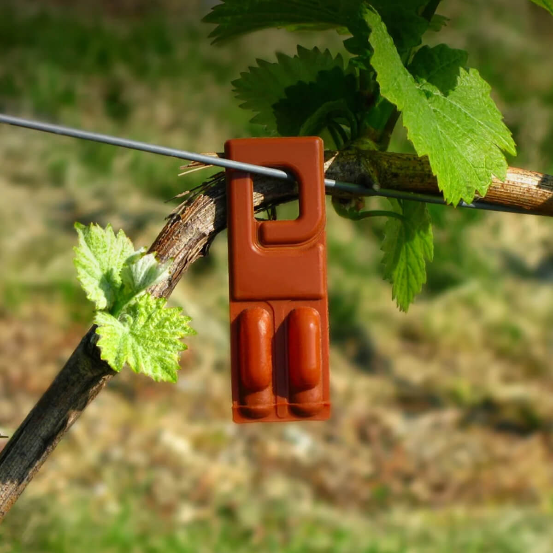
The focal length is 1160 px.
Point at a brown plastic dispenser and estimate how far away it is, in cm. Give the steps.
Pixel: (277, 289)
Edges: (275, 138), (279, 420)
Span in pixels = √((279 − 275)² + (420 − 138)²) = 282 px
Actual span ≈ 8.8 cm
Depth = focal length × actual span / span in pixels = 1160 × 8.8 / 282 = 36.2 cm
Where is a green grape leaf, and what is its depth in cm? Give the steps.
Pixel: (444, 119)
Edges: (365, 14), (491, 179)
Span in pixels = √((491 − 365)² + (179 − 14)²) = 208 px
Actual span ≈ 6.7 cm
Depth = focal length × actual span / span in pixels = 1160 × 6.7 / 208 = 37.4 cm
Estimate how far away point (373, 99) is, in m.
0.402
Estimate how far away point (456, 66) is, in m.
0.384
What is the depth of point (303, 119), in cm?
40.9
